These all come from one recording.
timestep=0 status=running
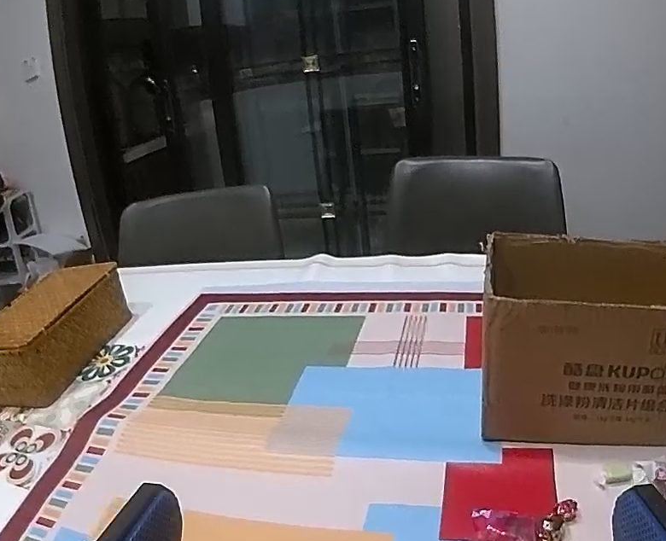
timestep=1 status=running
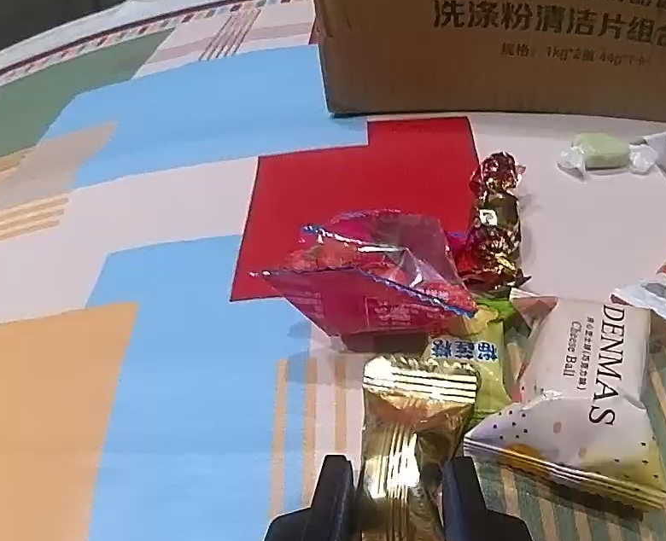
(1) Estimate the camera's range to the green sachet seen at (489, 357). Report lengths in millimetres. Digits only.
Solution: 133
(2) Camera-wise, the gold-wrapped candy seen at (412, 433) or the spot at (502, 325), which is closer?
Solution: gold-wrapped candy seen at (412, 433)
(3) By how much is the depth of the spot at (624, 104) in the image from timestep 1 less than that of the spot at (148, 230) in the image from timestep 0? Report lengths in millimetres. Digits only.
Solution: 863
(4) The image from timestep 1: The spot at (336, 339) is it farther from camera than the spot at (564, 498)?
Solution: yes
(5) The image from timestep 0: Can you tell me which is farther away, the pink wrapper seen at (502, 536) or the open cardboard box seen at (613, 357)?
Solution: open cardboard box
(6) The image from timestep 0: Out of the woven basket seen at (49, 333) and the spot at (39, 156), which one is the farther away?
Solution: spot at (39, 156)
